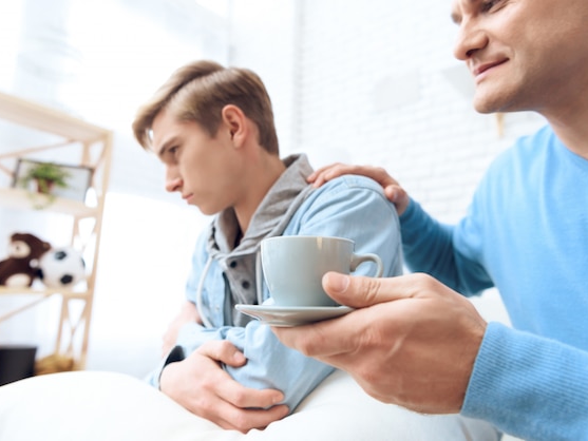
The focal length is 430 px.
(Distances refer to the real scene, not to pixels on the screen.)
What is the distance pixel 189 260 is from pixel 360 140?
131 cm

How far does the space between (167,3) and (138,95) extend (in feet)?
2.48

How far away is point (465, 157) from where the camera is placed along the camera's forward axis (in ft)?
7.42

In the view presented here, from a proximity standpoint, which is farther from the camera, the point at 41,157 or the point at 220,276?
the point at 41,157

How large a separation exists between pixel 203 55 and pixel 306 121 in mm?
870

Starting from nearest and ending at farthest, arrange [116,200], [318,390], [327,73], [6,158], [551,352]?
[551,352] → [318,390] → [6,158] → [116,200] → [327,73]

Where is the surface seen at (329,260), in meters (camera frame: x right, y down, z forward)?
(0.03, 0.04, 0.42)

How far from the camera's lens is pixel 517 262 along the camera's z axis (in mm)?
877

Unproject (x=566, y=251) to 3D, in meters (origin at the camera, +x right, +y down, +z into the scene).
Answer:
(0.49, 0.06, 0.79)

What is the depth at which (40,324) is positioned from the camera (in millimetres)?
2015

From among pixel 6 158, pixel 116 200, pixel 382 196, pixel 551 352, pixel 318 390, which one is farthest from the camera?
pixel 116 200

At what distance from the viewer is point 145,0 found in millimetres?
2752

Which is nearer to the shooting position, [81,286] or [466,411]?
[466,411]

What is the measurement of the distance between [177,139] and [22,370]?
122 cm

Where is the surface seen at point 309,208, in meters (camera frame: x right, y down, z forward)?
(0.03, -0.02, 0.85)

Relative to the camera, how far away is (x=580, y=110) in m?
0.75

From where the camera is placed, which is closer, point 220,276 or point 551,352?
point 551,352

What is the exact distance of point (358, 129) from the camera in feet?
9.07

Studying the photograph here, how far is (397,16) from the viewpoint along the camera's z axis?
2.69 metres

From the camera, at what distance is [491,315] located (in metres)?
1.22

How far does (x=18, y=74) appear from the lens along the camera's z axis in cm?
210

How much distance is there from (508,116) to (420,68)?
24.6 inches

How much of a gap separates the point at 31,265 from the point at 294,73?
7.19 feet
